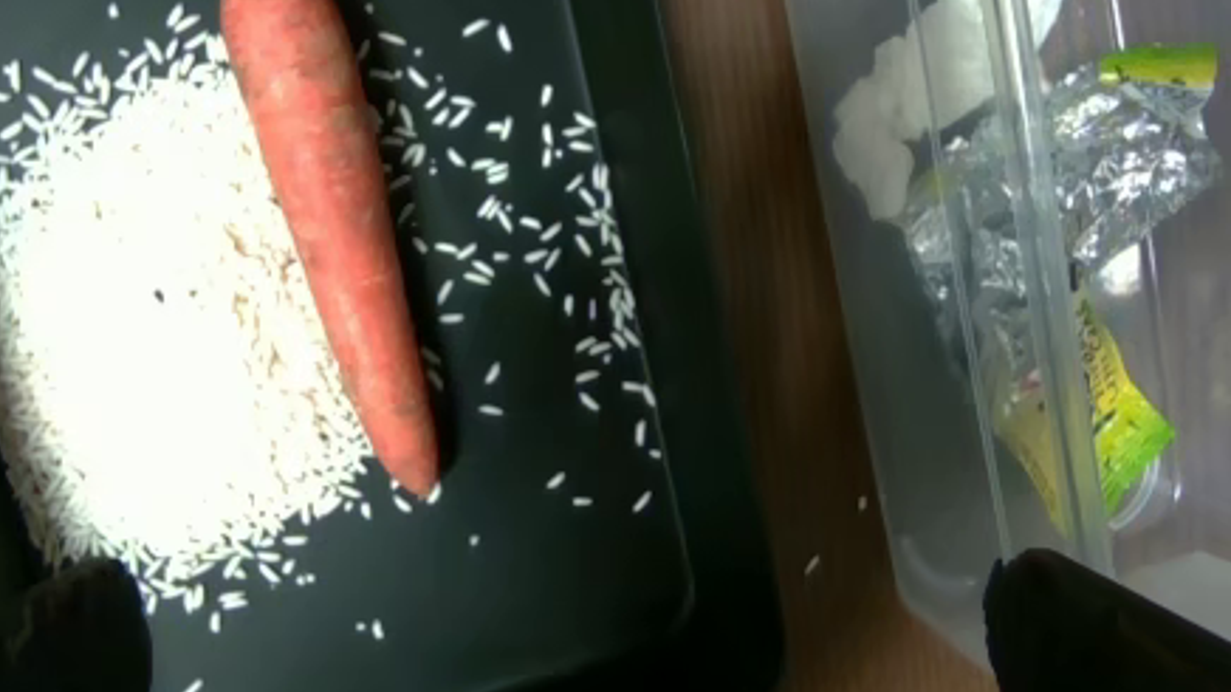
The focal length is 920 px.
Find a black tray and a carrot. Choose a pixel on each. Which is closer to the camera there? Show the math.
Black tray: at (574, 659), depth ~ 26.7 cm
Carrot: at (280, 21), depth ~ 21.5 cm
Depths: 21.5 < 26.7
Closer to the camera: carrot
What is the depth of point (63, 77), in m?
0.224
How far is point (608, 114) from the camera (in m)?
0.251
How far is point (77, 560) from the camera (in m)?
0.232
